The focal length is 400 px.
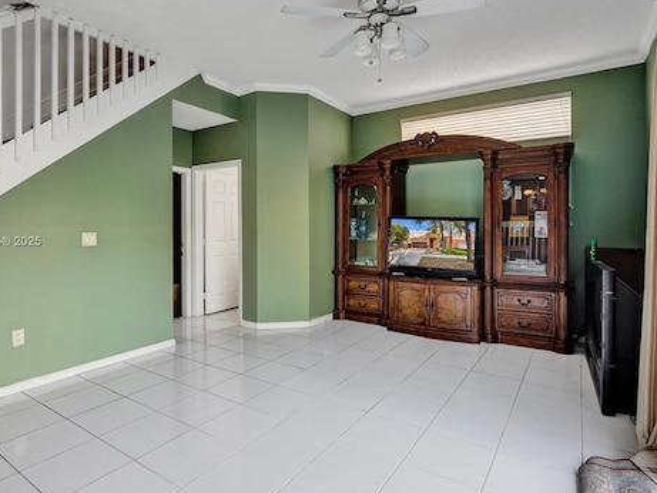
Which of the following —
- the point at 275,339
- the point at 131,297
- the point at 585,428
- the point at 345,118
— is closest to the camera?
the point at 585,428

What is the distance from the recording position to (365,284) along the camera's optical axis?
5.08m

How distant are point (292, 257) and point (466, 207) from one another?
217cm

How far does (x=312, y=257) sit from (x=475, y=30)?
287 centimetres

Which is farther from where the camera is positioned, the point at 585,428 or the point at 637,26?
the point at 637,26

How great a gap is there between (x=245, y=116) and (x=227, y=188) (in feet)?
4.46

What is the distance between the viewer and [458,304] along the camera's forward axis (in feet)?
14.3

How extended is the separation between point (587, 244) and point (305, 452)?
367 cm

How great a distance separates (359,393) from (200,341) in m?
2.12

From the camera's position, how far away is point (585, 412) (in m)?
2.70

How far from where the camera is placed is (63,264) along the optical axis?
10.4 feet

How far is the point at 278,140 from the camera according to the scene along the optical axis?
471 cm

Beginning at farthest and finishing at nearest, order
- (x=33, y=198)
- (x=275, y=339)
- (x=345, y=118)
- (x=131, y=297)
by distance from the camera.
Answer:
(x=345, y=118)
(x=275, y=339)
(x=131, y=297)
(x=33, y=198)

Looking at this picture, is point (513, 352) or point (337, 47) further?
point (513, 352)

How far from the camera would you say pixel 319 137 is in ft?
16.3

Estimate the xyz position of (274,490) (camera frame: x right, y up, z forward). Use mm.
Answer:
(-254, -1132, 1849)

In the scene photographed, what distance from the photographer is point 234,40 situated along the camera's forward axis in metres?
3.50

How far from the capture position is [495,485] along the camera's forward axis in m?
1.92

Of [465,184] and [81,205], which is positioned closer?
[81,205]

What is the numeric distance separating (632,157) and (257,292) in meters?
4.18

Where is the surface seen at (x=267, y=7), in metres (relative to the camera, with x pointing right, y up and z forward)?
(-0.47, 1.80, 2.96)

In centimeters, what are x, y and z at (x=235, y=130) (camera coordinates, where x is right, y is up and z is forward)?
(-115, 143, 484)

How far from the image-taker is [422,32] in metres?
3.36
